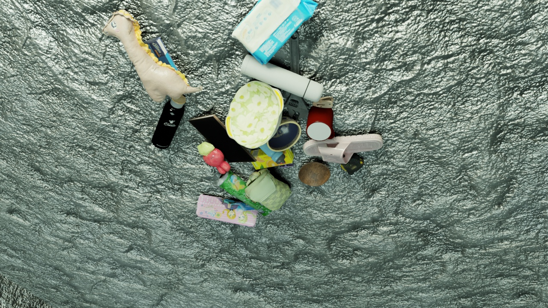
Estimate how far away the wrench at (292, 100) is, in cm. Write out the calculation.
Edges: (293, 34), (305, 119)
Actual size across the line of sight ≈ 23.7 cm
Size in the image = √((305 - 293)² + (119 - 34)²) = 86 px
Focal length ≈ 390 px
Distance = focal length × actual size / size in the image = 390 × 23.7 / 86 = 107.5 cm
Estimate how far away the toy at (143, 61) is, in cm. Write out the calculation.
Edges: (108, 20), (182, 96)
Actual size across the line of sight ≈ 28.1 cm
Size in the image = √((182 - 108)² + (96 - 20)²) = 106 px
Distance = focal length × actual size / size in the image = 390 × 28.1 / 106 = 103.4 cm
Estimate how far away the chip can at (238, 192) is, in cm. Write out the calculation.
Edges: (221, 176), (271, 211)
Actual size across the line of sight ≈ 22.1 cm
Size in the image = √((271 - 221)² + (211 - 176)²) = 61 px
Distance = focal length × actual size / size in the image = 390 × 22.1 / 61 = 141.3 cm
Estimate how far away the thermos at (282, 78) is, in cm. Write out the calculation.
Edges: (242, 62), (321, 94)
Actual size across the line of sight ≈ 22.9 cm
Size in the image = √((321 - 242)² + (94 - 62)²) = 85 px
Distance = focal length × actual size / size in the image = 390 × 22.9 / 85 = 105.1 cm
